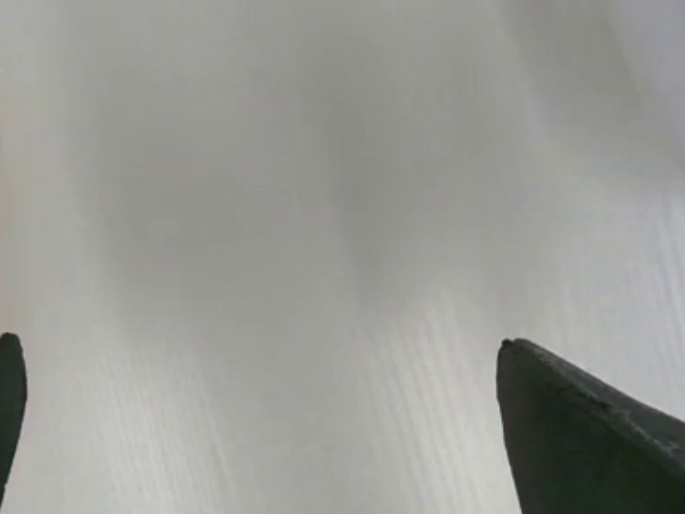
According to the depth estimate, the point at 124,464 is 31 cm from the camera.
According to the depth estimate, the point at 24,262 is 32 cm from the camera.
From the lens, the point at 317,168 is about 28 cm away.
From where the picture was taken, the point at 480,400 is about 28 cm away.
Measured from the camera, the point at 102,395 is 31 cm away.
